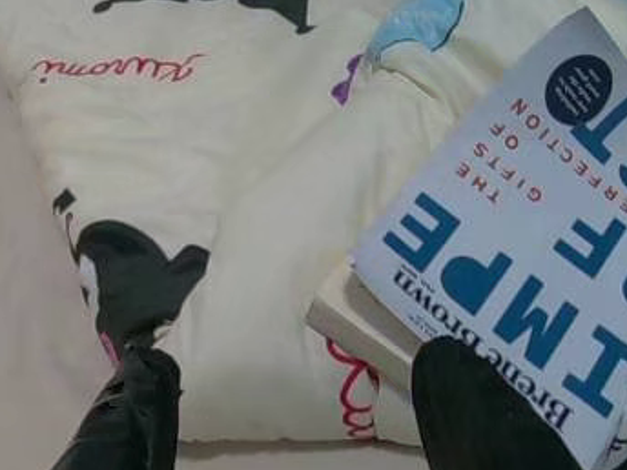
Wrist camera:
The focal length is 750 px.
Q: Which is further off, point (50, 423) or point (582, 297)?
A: Point (50, 423).
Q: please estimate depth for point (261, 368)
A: Approx. 373mm.
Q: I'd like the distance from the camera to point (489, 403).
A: Approx. 91mm.
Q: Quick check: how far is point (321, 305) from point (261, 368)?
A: Approx. 47mm.
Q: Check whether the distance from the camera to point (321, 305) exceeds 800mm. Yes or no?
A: No.
